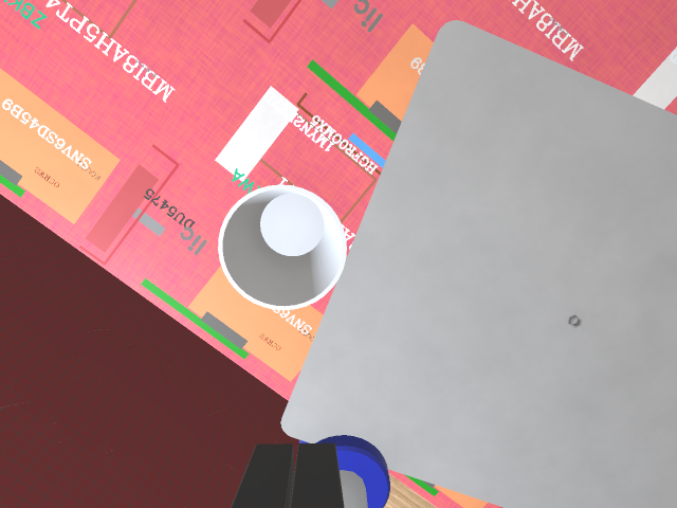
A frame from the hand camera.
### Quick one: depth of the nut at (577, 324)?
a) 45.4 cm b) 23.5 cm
a

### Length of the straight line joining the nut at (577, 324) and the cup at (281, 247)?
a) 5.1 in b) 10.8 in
b

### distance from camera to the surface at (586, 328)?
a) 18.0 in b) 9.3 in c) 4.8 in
a

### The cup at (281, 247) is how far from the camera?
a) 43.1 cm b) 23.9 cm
a

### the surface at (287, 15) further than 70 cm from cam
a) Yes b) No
b

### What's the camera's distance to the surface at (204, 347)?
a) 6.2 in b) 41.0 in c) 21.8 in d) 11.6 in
b

